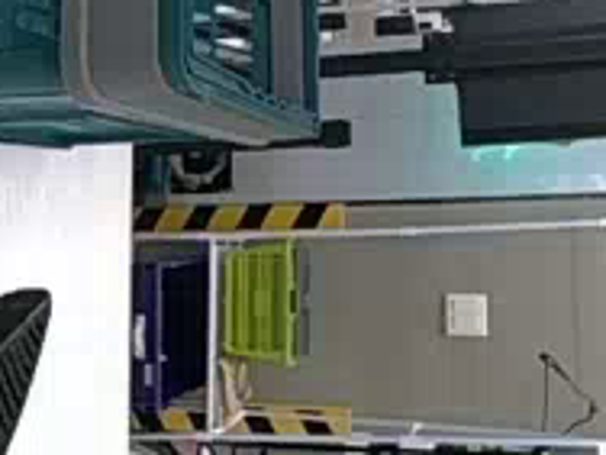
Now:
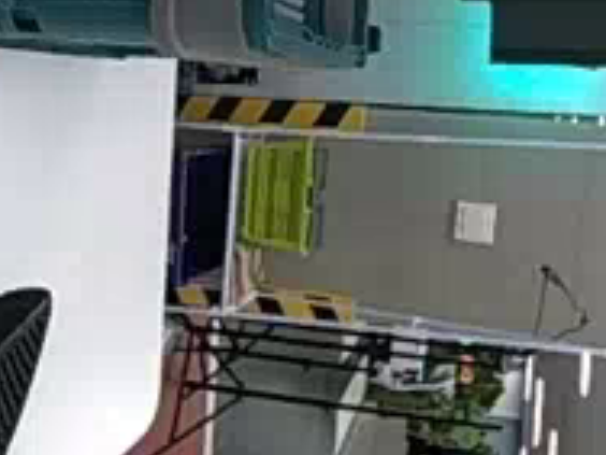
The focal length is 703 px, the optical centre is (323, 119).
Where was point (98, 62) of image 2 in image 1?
[40, 153]
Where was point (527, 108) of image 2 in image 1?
[507, 192]
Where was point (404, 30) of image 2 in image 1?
[375, 122]
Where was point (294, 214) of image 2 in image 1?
[278, 321]
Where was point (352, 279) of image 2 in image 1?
[345, 388]
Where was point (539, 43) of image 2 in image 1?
[509, 121]
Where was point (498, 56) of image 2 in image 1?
[469, 138]
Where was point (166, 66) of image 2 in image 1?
[118, 152]
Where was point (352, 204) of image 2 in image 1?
[339, 307]
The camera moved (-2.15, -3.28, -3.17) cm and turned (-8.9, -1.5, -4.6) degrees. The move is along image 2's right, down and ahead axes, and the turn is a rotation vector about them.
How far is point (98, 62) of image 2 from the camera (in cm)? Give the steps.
Same point in image 1: (40, 153)
Lens distortion: small
With the camera's turn undone = (40, 153) rotated by (8.9, 1.5, 4.6) degrees = (62, 22)
Parallax in y = 22 - 62 = -40 px
Pixels from centre = 22 - 119 = -97 px
Depth = (focal length × move down - pixels from centre × move ahead) / parallax = (703 × (-3.28) - (-97) × (-3.17)) / (-40) = (-2305.84 - 307.49) / (-40) = -2613.33 / (-40) = 65.3 cm
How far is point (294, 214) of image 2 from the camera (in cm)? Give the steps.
Same point in image 1: (278, 321)
Lens distortion: small
With the camera's turn undone = (278, 321) rotated by (8.9, 1.5, 4.6) degrees = (286, 204)
Parallax in y = 204 - 214 = -10 px
Pixels from centre = 204 - 119 = 85 px
Depth = (focal length × move down - pixels from centre × move ahead) / parallax = (703 × (-3.28) - 85 × (-3.17)) / (-10) = (-2305.84 - (-269.45)) / (-10) = -2036.39 / (-10) = 203.6 cm
